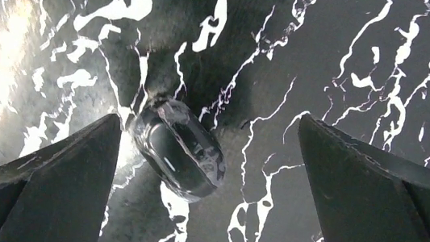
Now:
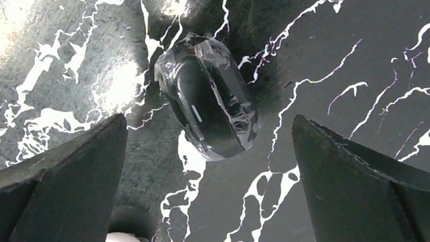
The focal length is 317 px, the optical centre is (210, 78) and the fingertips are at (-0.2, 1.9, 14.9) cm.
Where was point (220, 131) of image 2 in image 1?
[192, 176]
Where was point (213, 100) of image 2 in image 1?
[181, 151]
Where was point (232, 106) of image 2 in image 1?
[198, 153]
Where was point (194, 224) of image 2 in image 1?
out of view
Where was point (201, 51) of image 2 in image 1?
[163, 112]
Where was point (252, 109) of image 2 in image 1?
[216, 151]
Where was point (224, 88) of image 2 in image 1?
[188, 138]
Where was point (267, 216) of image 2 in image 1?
out of view
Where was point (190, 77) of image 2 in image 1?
[159, 135]
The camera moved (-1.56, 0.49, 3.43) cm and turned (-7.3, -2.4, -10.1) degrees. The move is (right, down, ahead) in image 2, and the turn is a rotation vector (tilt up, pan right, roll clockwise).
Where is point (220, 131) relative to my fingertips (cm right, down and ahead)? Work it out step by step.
Same point in image 1: (192, 176)
Lens distortion: small
Corrected for the turn = (192, 176) rotated by (7.3, 2.4, 10.1) degrees = (193, 130)
Parallax in x = 193 - 220 = -27 px
Pixels from centre = 193 - 210 = -17 px
Depth = (focal length * move right - pixels from centre * move ahead) / parallax = (317 * (-1.56) - (-17) * 3.43) / (-27) = (-494.52 - (-58.31)) / (-27) = -436.21 / (-27) = 16.2 cm
Right of the camera = (x - centre x) * depth / focal length = (220 - 210) * 16.2 / 317 = 0.5 cm
Down from the camera = (y - centre y) * depth / focal length = (131 - 78) * 16.2 / 317 = 2.7 cm
Offset = (right, down, depth) - fingertips = (0.5, 2.7, 16.2) - (-0.2, 1.9, 14.9) = (0.7, 0.8, 1.3) cm
Is that point where the fingertips would close? maybe
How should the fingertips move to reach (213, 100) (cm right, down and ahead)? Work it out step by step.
Same point in image 1: (181, 151)
Lens distortion: small
Corrected for the turn = (181, 151) rotated by (7.3, 2.4, 10.1) degrees = (186, 105)
Parallax in x = 186 - 213 = -27 px
Pixels from centre = 186 - 210 = -24 px
Depth = (focal length * move right - pixels from centre * move ahead) / parallax = (317 * (-1.56) - (-24) * 3.43) / (-27) = (-494.52 - (-82.32)) / (-27) = -412.2 / (-27) = 15.3 cm
Right of the camera = (x - centre x) * depth / focal length = (213 - 210) * 15.3 / 317 = 0.1 cm
Down from the camera = (y - centre y) * depth / focal length = (100 - 78) * 15.3 / 317 = 1.1 cm
Offset = (right, down, depth) - fingertips = (0.1, 1.1, 15.3) - (-0.2, 1.9, 14.9) = (0.3, -0.8, 0.4) cm
Is that point where the fingertips would close? maybe
